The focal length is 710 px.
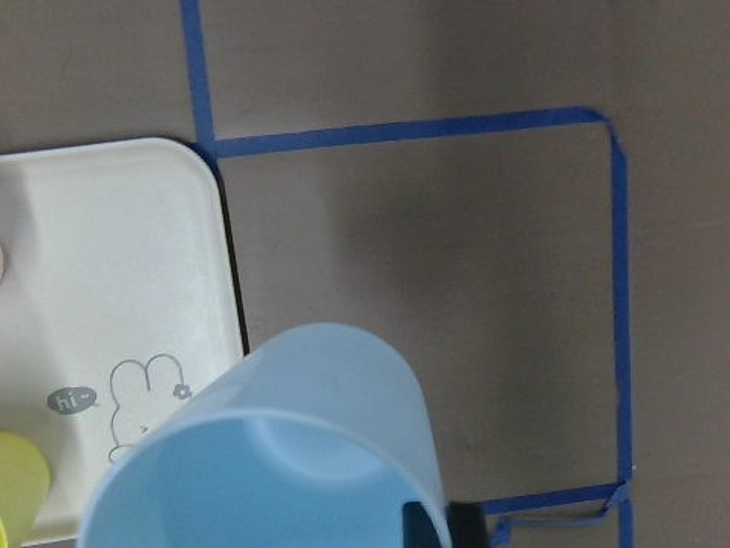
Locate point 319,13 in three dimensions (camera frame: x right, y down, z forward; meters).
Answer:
(-0.025, -0.144, 0.398)

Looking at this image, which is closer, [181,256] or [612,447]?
[181,256]

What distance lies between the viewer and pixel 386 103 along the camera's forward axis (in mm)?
408

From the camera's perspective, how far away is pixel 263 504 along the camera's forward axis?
7.62 inches

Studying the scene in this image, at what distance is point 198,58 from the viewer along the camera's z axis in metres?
0.40

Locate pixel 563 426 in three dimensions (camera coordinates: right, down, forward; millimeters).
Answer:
(127, 97, 444)

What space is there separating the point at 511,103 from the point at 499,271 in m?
0.10

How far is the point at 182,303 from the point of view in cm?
41.7

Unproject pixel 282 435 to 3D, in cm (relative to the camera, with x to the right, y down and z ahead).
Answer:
(-2.5, 4.8, 21.3)

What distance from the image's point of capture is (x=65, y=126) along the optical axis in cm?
40.0

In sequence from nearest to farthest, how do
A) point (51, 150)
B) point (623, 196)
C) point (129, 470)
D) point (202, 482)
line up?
point (129, 470), point (202, 482), point (51, 150), point (623, 196)

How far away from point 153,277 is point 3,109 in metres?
0.12

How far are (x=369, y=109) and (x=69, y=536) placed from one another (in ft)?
1.01

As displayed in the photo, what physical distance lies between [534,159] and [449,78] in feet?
0.23

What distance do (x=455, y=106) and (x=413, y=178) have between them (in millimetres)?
47

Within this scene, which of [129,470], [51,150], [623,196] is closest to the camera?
[129,470]

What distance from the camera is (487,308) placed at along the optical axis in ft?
1.41

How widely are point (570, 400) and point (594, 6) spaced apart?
0.24 m

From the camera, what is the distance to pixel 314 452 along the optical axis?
21.3cm

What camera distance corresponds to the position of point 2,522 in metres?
0.34

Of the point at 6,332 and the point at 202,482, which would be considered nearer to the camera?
the point at 202,482

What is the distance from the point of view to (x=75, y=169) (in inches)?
15.84

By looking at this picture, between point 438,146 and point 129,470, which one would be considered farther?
point 438,146
